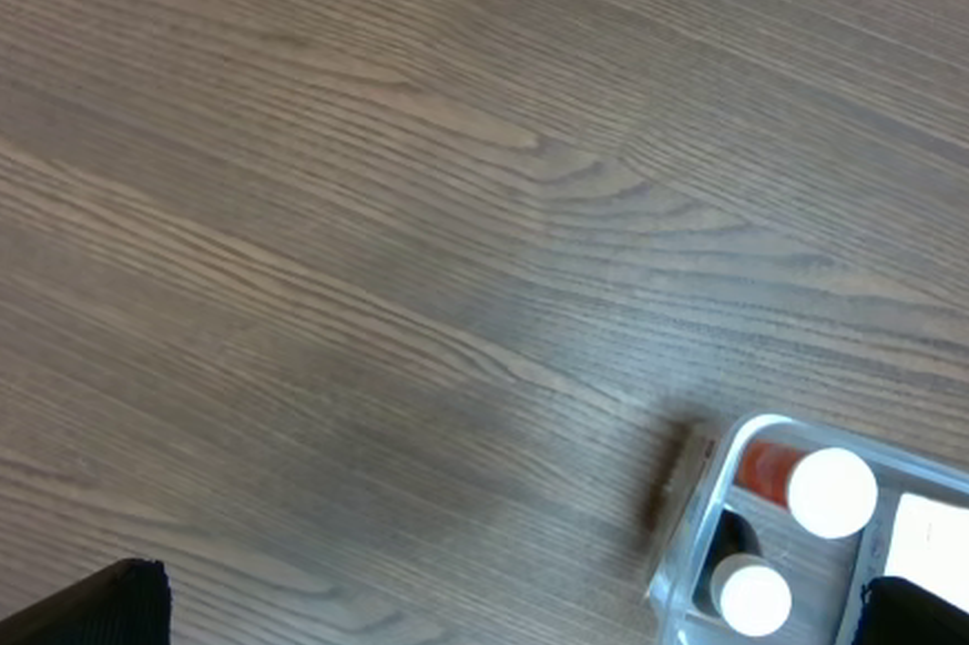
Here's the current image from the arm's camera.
A gripper closing on the white cap @ (830,479) needs an opening of about 1.4 inches.
The range from the camera to the white cap @ (830,479) is 10.9 inches.
